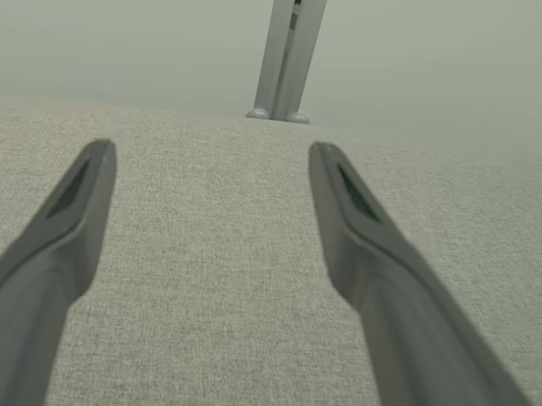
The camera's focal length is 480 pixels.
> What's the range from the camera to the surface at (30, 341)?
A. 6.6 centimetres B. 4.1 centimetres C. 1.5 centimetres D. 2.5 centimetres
A. 6.6 centimetres
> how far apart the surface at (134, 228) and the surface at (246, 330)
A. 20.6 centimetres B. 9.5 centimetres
B. 9.5 centimetres
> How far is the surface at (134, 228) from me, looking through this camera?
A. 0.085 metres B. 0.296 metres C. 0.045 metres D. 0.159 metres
B. 0.296 metres
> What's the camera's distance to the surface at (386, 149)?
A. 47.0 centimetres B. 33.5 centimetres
A. 47.0 centimetres
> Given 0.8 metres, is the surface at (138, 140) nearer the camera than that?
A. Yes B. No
A. Yes
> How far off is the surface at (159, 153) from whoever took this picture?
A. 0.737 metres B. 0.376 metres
B. 0.376 metres
